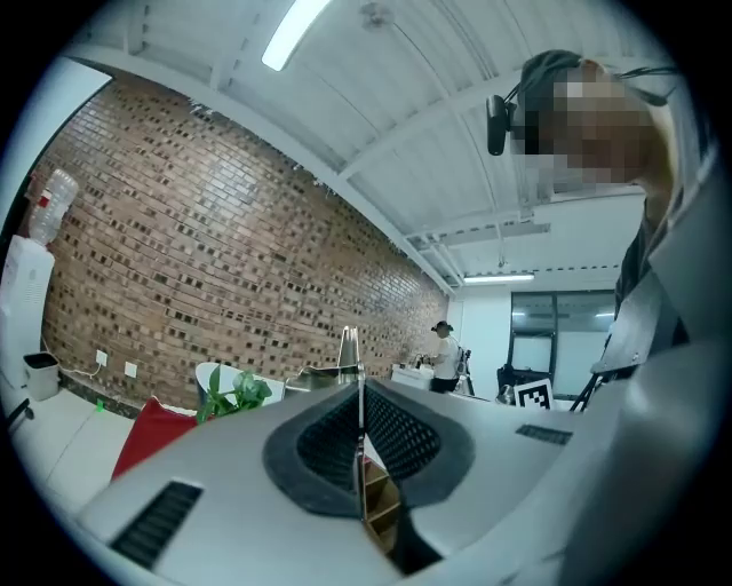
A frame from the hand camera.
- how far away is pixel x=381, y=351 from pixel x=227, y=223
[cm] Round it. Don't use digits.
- two hundred forty-six centimetres
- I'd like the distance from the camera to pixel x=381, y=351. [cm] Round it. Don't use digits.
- two hundred fifty-three centimetres
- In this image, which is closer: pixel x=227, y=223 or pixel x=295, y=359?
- pixel x=227, y=223
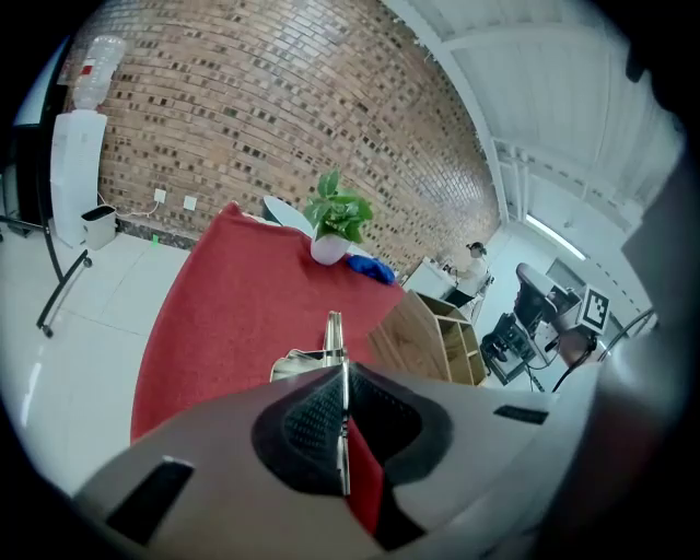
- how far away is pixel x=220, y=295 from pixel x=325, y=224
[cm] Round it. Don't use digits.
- twenty-six centimetres
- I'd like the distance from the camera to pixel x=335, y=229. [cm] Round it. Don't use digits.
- thirty-eight centimetres
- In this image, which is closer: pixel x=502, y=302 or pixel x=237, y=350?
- pixel x=237, y=350
